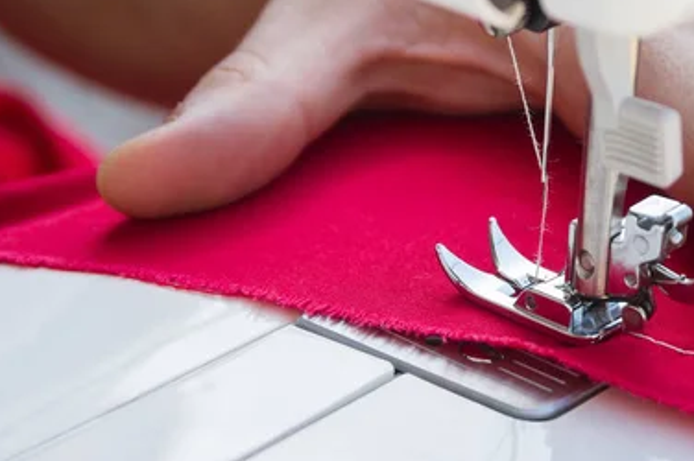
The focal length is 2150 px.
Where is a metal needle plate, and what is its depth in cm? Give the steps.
Location: (471, 369)
Edge pixels: (298, 321), (593, 395)
Apparent size = sqrt((593 - 298)^2 + (395 - 321)^2) = 304 px
Real size: about 4.3 cm
Distance = focal length * real size / apparent size = 2150 * 4.3 / 304 = 30.4 cm
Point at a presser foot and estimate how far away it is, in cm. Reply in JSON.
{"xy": [628, 268], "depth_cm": 30.4}
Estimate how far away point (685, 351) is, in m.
0.31
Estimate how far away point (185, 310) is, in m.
0.32
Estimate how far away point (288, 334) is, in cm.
31.5
